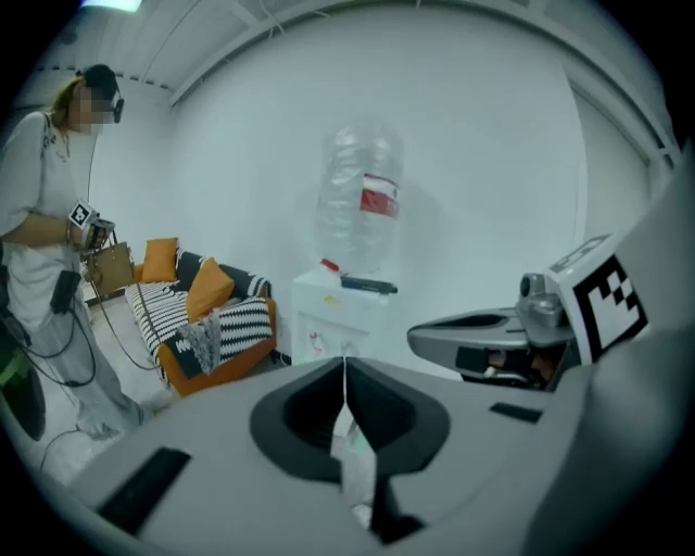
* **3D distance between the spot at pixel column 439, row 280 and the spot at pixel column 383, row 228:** 37.9cm
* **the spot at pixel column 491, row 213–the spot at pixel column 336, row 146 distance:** 65.1cm
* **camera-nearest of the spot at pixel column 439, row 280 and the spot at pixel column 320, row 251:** the spot at pixel column 320, row 251
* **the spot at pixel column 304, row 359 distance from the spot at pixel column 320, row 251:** 43.1cm
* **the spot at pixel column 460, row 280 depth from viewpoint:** 63.2cm
